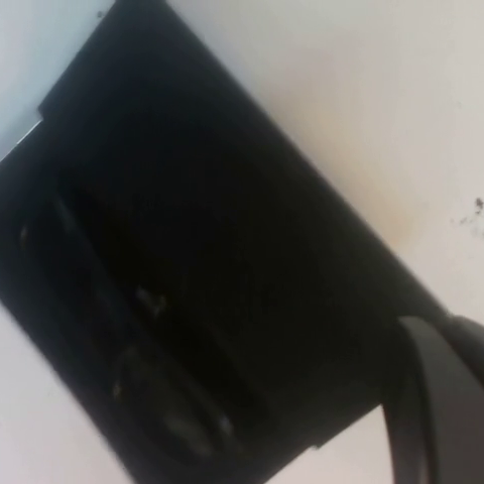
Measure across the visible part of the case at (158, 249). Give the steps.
Actual size ≈ 16.8 cm
Edges: (42, 121), (329, 439)
Size in the image = √((329 − 42)² + (439 − 121)²) = 428 px
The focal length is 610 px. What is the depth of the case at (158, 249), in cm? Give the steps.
Depth = focal length × actual size / size in the image = 610 × 16.8 / 428 = 23.9 cm
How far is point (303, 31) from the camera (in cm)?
26.3
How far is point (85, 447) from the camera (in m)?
0.28
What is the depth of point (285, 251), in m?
0.22
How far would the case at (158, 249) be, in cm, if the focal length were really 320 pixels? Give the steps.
Depth = focal length × actual size / size in the image = 320 × 16.8 / 428 = 12.6 cm
